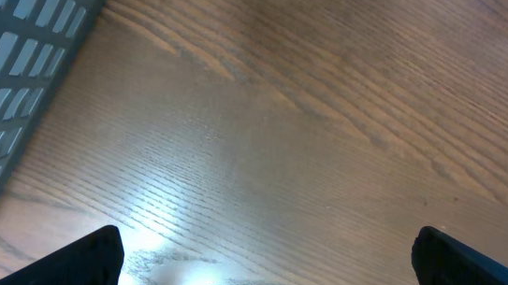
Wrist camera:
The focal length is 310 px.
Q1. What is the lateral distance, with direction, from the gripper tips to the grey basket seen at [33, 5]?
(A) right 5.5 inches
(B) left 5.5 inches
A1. B

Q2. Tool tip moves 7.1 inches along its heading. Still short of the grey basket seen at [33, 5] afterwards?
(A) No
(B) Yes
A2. A

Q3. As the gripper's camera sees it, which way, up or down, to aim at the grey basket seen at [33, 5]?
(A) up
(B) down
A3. A

